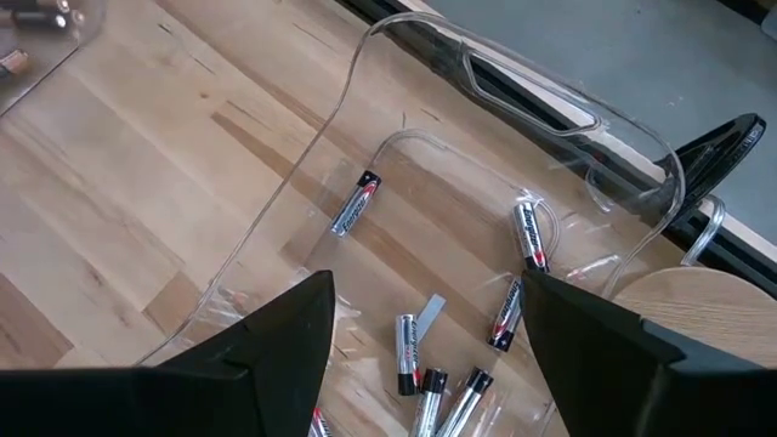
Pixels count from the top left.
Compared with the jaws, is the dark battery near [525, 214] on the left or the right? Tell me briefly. Right, no doubt.
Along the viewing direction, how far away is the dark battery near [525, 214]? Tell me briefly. Around 27.8 cm.
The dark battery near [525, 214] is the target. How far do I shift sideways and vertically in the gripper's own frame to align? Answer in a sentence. The gripper should go 8.0 cm to the right and 3.9 cm down.
